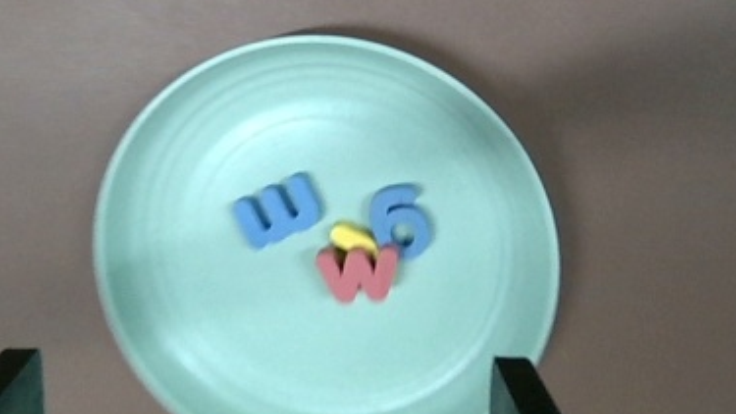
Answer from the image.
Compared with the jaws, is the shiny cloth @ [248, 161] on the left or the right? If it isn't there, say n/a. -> n/a
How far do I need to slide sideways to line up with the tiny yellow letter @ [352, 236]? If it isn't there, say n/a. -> 2.6 cm to the right
